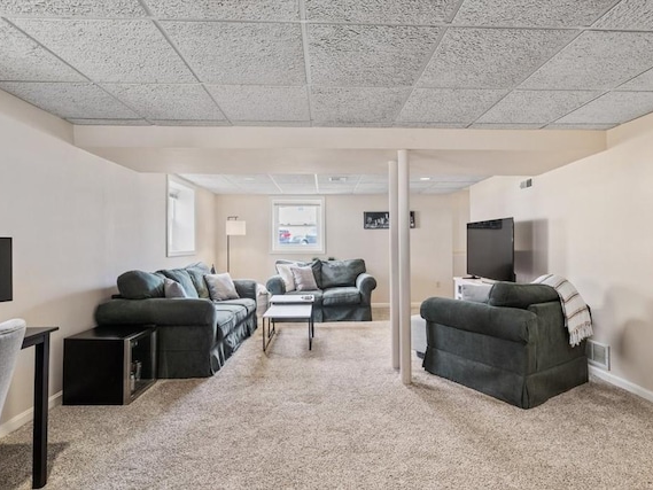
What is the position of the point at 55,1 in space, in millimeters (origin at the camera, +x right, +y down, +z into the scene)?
(-1077, -969, 1521)

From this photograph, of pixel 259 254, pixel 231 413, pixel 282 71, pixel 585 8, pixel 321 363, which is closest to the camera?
pixel 585 8

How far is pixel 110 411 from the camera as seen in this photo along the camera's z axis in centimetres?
269

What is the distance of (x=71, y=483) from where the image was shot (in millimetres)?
1856

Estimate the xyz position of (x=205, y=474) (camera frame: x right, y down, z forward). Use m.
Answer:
(-0.61, 1.16, 1.91)

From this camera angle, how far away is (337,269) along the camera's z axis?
6.34 meters

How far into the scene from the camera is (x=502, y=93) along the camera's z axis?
238cm

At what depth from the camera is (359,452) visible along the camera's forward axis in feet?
6.83

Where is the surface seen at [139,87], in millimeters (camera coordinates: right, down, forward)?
(-1152, -970, 2340)

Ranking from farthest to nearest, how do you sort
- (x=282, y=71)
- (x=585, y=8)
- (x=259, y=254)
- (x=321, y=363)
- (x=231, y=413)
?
(x=259, y=254), (x=321, y=363), (x=231, y=413), (x=282, y=71), (x=585, y=8)

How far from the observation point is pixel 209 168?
12.4ft

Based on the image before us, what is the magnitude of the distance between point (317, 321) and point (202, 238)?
7.89 ft

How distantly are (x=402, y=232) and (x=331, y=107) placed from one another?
1230mm

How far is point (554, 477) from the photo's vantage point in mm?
1816

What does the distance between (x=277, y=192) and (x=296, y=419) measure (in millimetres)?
4756

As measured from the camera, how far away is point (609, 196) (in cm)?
307

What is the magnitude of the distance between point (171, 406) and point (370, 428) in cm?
145

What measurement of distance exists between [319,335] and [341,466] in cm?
286

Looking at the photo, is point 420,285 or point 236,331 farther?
point 420,285

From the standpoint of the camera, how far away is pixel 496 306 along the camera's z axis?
2.73 meters

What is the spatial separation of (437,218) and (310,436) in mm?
5510

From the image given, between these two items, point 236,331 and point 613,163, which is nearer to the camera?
point 613,163
